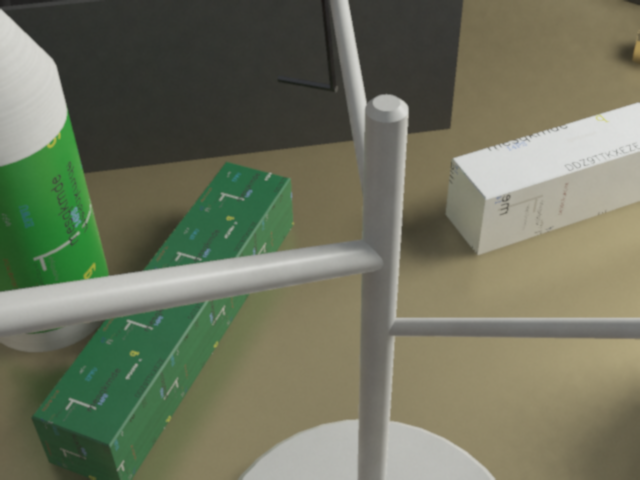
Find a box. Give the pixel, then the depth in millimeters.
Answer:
[161,345], 445 millimeters

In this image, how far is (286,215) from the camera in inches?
21.33

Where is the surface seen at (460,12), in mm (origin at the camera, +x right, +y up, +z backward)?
(85, 137, -562)

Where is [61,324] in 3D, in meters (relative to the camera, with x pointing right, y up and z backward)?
(-0.056, -0.018, -0.202)

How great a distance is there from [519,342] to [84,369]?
0.222 m

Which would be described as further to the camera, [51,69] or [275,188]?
[275,188]

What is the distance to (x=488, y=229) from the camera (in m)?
0.526

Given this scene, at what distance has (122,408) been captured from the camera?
1.376 feet

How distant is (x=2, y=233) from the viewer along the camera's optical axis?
0.432 m

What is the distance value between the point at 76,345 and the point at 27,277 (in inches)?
2.27

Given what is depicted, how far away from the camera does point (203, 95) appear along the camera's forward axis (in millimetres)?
572

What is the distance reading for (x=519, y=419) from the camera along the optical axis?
1.501ft

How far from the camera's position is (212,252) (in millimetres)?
489

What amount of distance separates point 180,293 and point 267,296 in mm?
299

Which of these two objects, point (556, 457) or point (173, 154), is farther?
point (173, 154)

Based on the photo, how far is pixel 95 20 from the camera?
0.524 metres

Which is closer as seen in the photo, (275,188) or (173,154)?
(275,188)

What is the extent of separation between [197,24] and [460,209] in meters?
0.185
